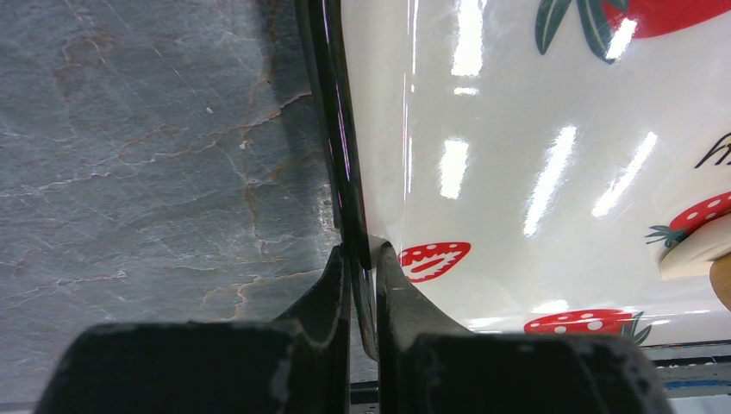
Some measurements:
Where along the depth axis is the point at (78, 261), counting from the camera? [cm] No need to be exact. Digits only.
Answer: 16
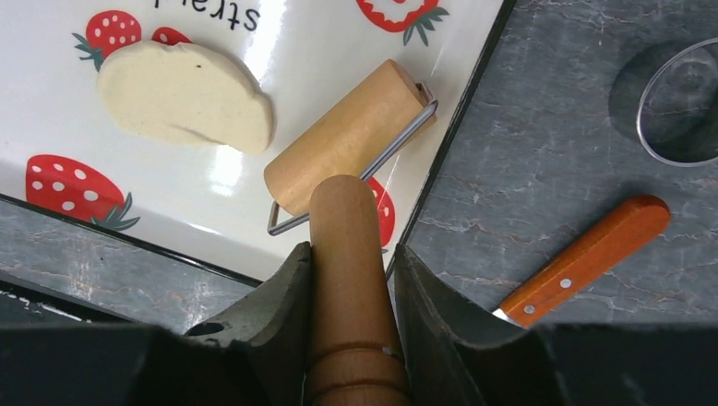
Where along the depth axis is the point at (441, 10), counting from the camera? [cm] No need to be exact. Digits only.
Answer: 21
